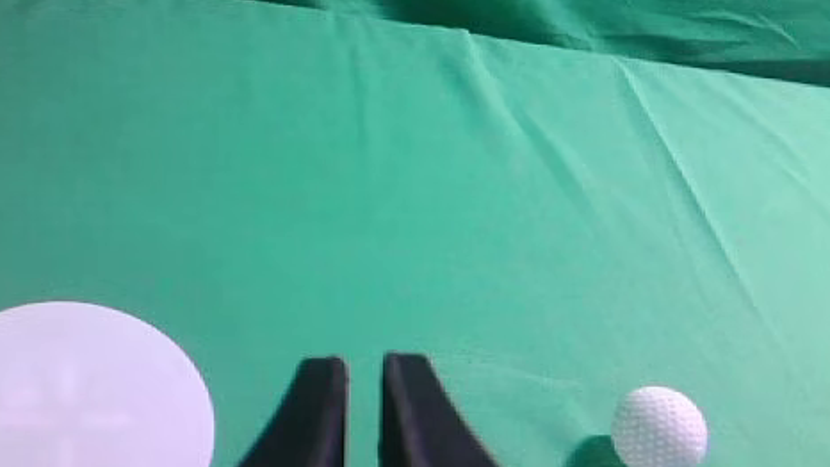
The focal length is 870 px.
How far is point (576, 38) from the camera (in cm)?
76.5
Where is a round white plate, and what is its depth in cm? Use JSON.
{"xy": [59, 426], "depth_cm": 34.9}
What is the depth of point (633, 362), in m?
0.454
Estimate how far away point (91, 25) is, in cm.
60.8
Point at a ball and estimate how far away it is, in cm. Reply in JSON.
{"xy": [658, 426], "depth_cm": 37.5}
